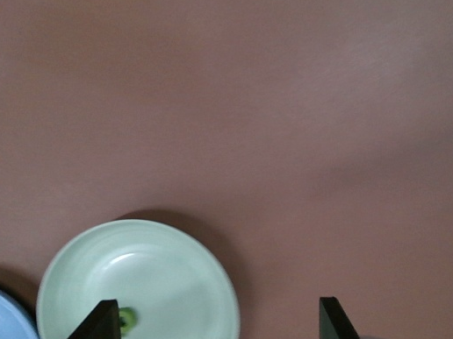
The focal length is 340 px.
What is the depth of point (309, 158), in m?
0.336
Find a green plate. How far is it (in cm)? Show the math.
Location: (172, 289)
Opposite edges: (38, 303), (237, 303)
Apparent size = 237 - 38 = 199 px
Physical size ≈ 19.5 cm
Distance from the camera = focal length × physical size / apparent size = 340 × 19.5 / 199 = 33.3 cm
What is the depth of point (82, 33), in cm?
33.6
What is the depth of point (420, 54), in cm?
32.3
